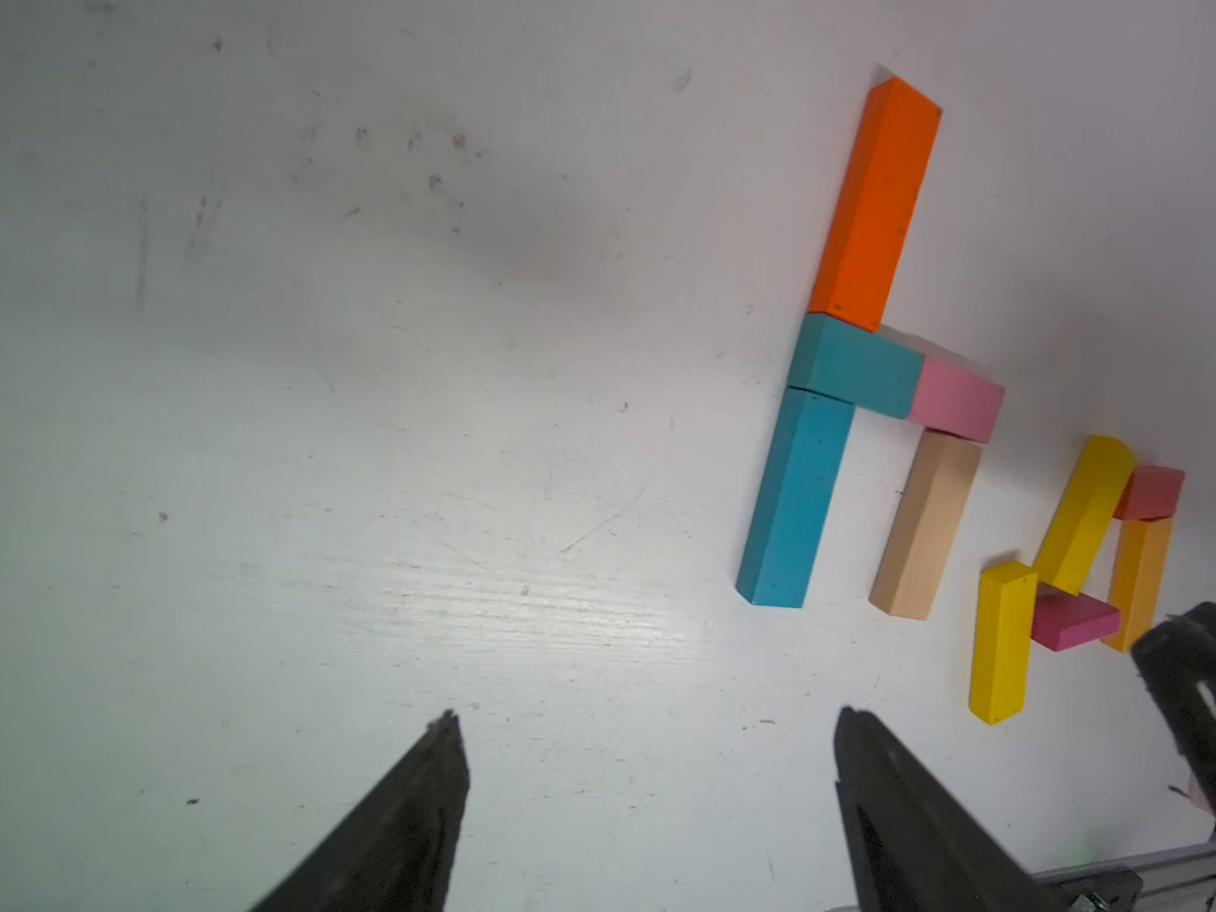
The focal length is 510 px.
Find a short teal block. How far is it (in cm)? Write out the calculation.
Location: (807, 448)
Endpoints: (765, 605), (821, 395)
Size in the image = √((821 − 765)² + (605 − 395)²) = 217 px
True size ≈ 8.9 cm
Depth = focal length × true size ÷ size in the image = 510 × 8.9 ÷ 217 = 20.9 cm
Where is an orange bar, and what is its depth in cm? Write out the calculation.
Location: (898, 121)
Endpoints: (841, 192), (912, 212)
Size in the image = √((912 − 841)² + (212 − 192)²) = 74 px
True size ≈ 3.1 cm
Depth = focal length × true size ÷ size in the image = 510 × 3.1 ÷ 74 = 21.4 cm
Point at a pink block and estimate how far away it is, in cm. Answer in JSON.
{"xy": [959, 400], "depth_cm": 24.5}
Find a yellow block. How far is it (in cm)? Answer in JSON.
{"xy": [1106, 463], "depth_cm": 29.9}
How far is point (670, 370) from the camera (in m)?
0.200
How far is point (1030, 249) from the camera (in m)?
0.260
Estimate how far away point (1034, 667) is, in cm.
33.5
